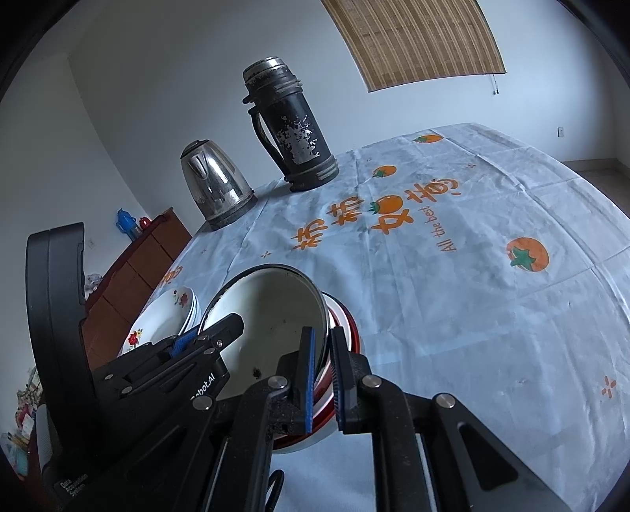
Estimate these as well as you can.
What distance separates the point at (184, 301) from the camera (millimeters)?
roughly 331 millimeters
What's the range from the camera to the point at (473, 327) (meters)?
roughly 0.166 meters
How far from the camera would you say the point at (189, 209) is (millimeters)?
roughly 2176 millimeters
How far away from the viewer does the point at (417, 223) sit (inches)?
roughly 11.6 inches
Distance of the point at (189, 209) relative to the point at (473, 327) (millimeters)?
roughly 2566 millimeters
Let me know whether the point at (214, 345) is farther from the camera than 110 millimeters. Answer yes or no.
yes
